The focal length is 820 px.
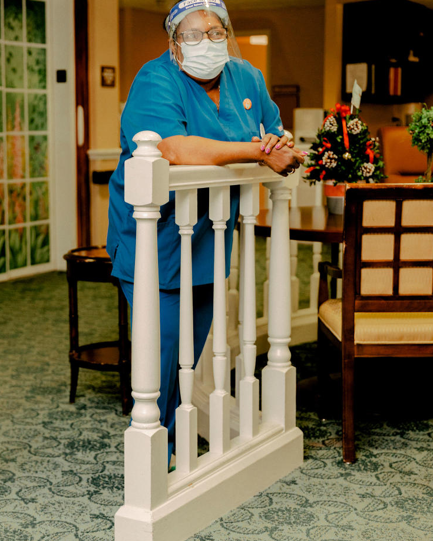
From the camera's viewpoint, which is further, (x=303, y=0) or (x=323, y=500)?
(x=303, y=0)

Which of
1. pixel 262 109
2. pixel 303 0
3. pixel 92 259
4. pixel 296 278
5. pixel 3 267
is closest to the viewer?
pixel 262 109

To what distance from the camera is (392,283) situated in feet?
8.93

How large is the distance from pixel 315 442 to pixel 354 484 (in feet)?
1.28

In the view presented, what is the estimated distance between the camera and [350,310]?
2723 mm

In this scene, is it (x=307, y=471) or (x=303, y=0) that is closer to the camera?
(x=307, y=471)

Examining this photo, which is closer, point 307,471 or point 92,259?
point 307,471

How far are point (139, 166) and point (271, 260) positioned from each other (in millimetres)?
855

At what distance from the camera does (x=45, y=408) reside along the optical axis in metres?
3.42

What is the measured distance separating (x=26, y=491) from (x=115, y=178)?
3.38ft

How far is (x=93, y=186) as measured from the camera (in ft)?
23.7

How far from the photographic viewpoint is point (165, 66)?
7.88 feet

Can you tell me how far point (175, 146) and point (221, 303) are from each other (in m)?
0.48

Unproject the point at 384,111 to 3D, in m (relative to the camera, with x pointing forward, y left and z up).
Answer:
(10.37, -2.13, 2.02)

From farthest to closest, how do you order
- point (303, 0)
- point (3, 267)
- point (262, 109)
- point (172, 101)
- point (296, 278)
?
point (303, 0), point (3, 267), point (296, 278), point (262, 109), point (172, 101)

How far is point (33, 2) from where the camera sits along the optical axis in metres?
6.68

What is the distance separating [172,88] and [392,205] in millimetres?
820

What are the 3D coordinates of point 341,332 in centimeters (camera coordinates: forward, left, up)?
(278, -42, -21)

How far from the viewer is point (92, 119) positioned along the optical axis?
7.21m

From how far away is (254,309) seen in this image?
8.71ft

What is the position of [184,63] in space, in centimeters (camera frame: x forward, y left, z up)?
(243, 9, 62)

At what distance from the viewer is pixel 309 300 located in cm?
547

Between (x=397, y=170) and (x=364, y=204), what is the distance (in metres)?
2.28
